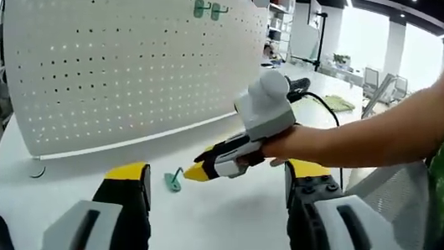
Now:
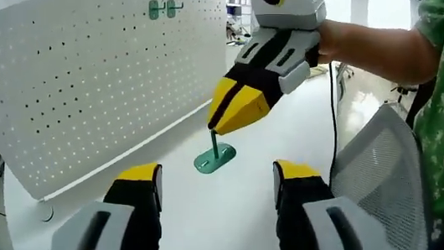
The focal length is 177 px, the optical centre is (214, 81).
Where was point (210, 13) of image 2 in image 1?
[252, 26]
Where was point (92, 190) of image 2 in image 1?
[94, 164]
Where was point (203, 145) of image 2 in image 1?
hidden
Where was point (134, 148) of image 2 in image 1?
[147, 138]
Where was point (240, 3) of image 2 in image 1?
[281, 29]
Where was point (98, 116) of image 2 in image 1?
[121, 95]
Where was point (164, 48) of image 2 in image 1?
[202, 48]
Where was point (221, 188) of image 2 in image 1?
[224, 197]
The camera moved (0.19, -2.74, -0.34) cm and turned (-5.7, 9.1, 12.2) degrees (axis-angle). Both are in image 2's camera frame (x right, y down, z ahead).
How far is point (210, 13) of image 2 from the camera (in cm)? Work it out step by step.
Match in image 1: (252, 26)
Lens distortion: small
Without the rotation = (252, 26) rotated by (5.7, -9.1, -12.2) degrees = (210, 3)
Shift in y = 3 − 13 = -10 px
Pixels from centre = 3 − 81 = -78 px
Depth = (focal length × move down − pixels from centre × move ahead) / shift = (177 × (-2.74) − (-78) × (-0.34)) / (-10) = (-484.98 − 26.52) / (-10) = -511.5 / (-10) = 51.1 cm
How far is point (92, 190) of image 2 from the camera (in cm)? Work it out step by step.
Match in image 1: (94, 164)
Lens distortion: too large to triangulate
Depth ≈ 25.1 cm
